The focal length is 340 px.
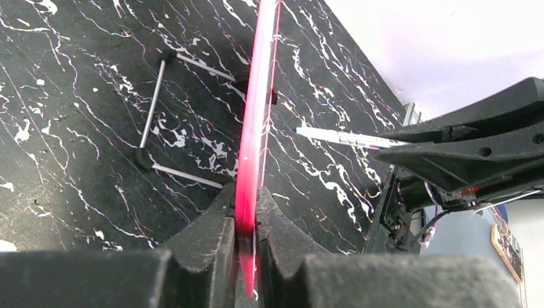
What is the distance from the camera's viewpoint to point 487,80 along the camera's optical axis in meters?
0.751

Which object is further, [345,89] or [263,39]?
[345,89]

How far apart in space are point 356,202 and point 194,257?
0.521 m

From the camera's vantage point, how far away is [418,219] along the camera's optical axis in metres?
0.682

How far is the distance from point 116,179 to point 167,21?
0.223 metres

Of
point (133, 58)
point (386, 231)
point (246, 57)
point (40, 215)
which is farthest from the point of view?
point (386, 231)

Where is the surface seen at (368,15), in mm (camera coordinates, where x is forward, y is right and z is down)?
(755, 212, -306)

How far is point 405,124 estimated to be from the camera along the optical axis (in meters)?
0.792

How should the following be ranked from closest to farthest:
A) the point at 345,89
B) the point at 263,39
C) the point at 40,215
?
the point at 263,39 < the point at 40,215 < the point at 345,89

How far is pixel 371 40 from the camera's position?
785 millimetres

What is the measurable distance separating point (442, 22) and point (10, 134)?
2.504 feet

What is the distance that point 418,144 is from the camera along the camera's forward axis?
0.944ft

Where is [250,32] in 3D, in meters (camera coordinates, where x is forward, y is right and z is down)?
(0.532, -0.034, -0.192)

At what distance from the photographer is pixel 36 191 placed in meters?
0.270

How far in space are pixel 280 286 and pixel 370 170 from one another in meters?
0.605

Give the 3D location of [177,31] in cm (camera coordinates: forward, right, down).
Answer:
(43.2, -12.3, -15.9)

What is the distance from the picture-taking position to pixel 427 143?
28.5cm

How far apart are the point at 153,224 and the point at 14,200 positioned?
11.9 cm

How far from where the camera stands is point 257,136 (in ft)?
0.381

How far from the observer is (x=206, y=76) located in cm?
43.8

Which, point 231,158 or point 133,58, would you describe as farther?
point 231,158

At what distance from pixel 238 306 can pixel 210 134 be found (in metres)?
0.198

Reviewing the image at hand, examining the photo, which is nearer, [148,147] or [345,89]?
[148,147]
